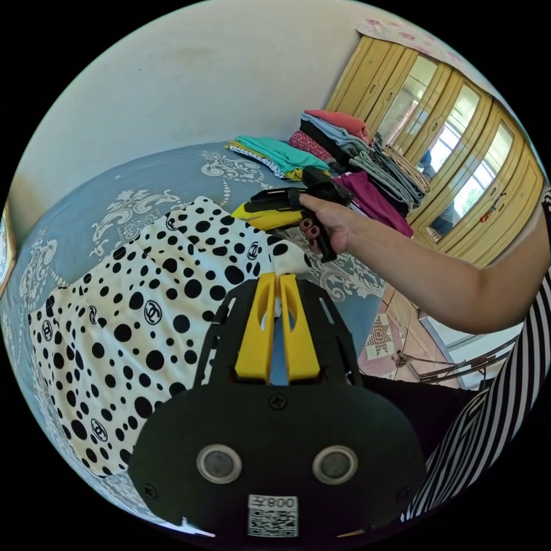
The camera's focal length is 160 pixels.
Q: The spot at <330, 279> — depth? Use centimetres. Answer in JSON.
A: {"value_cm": 42}
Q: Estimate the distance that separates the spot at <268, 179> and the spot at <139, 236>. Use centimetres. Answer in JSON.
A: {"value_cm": 55}
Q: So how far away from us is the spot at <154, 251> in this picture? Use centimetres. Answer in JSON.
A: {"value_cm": 29}
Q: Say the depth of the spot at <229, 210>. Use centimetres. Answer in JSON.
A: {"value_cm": 45}
